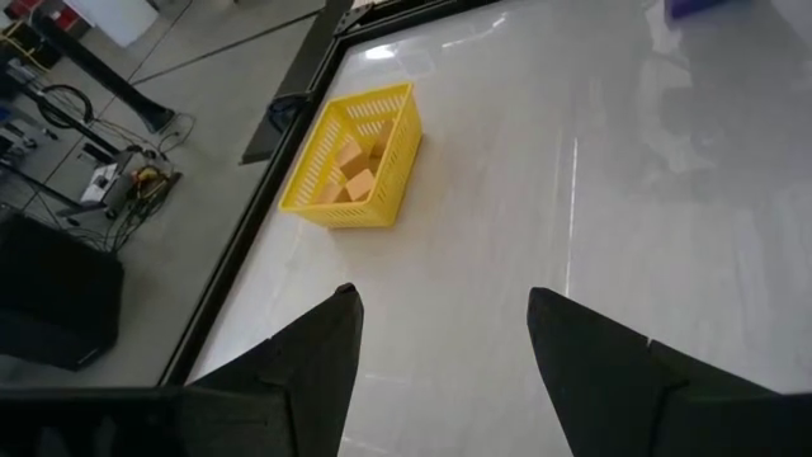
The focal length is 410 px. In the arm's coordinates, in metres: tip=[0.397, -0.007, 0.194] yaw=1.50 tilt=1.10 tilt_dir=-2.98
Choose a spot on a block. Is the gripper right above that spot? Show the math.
Block: at (353, 159)
Where the gripper would land: (558, 454)
Error right in the picture ~ -0.141 m
Error up in the picture ~ 0.285 m
Picture right, in the arm's axes = (cos(yaw), sin(yaw)) = (cos(1.50), sin(1.50)) = (0.071, 0.997)
Picture up, in the arm's axes = (-sin(yaw), cos(yaw)) = (-0.997, 0.071)
Move = error right * picture right + error up * picture up = -0.141 * (0.071, 0.997) + 0.285 * (-0.997, 0.071) = (-0.294, -0.120) m
Goal = tip + move = (0.397, -0.007) + (-0.294, -0.120) = (0.103, -0.127) m
Distance to move = sqrt((-0.294)**2 + (-0.120)**2) = 0.318 m
Lined up (within 0.02 m)? 0.318 >= 0.02, so no
